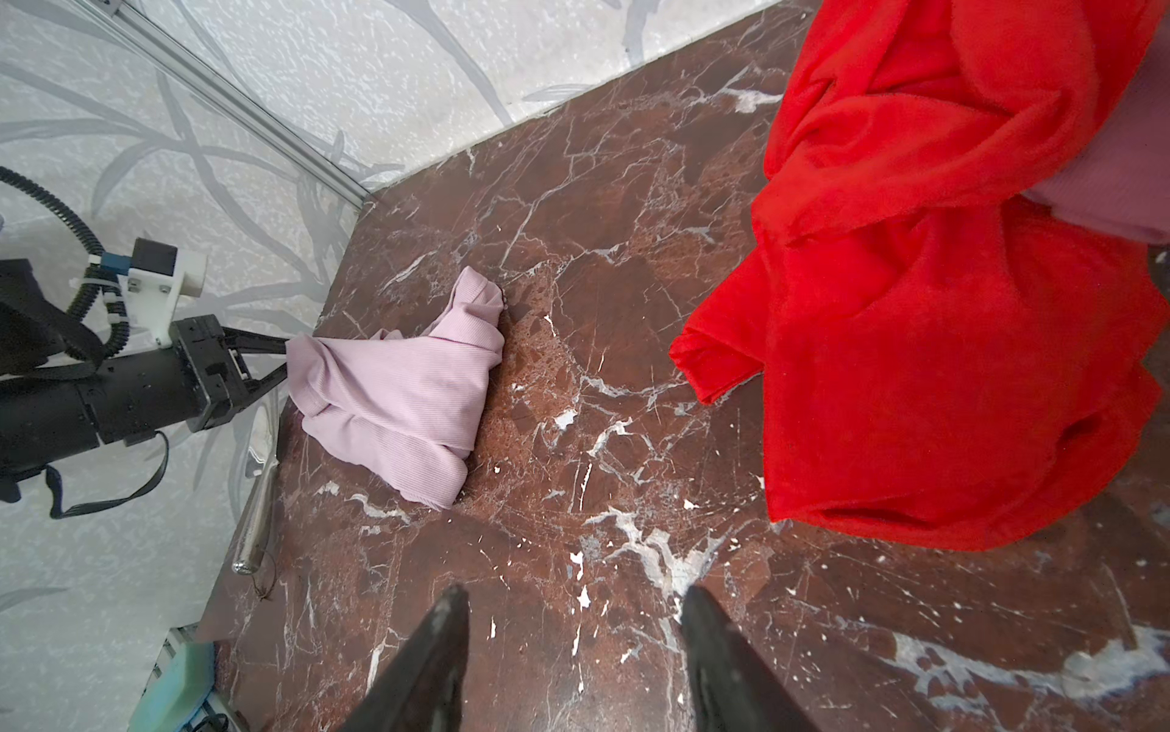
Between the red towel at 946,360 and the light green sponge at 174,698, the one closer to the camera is the red towel.
